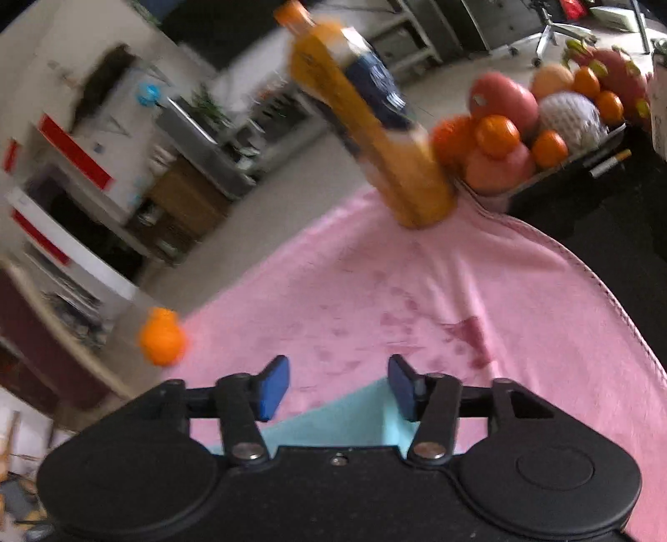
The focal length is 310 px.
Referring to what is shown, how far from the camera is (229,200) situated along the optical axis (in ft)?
7.41

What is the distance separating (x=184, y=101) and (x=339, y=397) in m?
2.38

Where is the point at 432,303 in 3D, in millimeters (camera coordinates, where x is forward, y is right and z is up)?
(305, 94, -15)

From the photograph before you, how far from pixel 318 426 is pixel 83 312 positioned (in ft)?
14.24

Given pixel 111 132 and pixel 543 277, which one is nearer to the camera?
pixel 543 277

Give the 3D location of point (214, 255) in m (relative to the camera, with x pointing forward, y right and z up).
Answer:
(1.966, -0.849, 0.226)

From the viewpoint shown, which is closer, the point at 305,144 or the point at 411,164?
the point at 411,164

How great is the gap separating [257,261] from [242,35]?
162.4cm

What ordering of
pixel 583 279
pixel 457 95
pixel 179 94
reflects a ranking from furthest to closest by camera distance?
pixel 179 94
pixel 457 95
pixel 583 279

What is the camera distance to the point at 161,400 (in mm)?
73

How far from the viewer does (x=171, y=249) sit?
91.61 inches

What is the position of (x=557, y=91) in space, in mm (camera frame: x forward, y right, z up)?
(243, 259, 235)

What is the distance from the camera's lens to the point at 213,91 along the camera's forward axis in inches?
70.56

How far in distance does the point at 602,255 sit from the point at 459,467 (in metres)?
0.28

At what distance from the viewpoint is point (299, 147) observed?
2141mm

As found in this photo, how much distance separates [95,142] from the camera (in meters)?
1.81

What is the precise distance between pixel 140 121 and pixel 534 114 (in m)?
2.63

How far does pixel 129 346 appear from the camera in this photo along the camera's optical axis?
2.30 metres

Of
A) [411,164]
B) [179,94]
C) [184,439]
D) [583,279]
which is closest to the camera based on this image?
[184,439]

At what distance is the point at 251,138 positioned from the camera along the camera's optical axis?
2.02 metres

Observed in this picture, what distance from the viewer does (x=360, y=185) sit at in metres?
1.32

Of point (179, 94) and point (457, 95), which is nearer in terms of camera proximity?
point (457, 95)

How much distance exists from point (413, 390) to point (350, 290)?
302 millimetres
